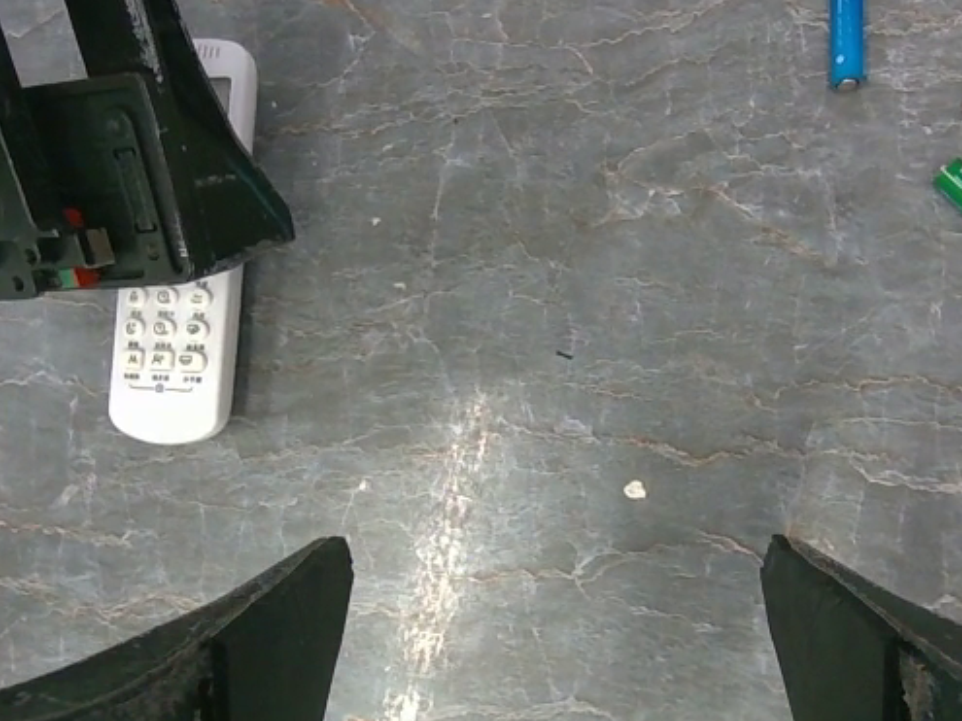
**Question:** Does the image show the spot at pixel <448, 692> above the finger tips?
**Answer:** No.

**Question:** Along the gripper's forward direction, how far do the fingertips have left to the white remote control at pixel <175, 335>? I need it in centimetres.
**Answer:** 12.5 centimetres.

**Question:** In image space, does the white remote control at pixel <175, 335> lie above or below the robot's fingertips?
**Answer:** Above.

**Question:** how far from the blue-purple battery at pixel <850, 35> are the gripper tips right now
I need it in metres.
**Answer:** 0.200 metres.

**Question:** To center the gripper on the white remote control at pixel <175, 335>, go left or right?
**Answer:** Left.

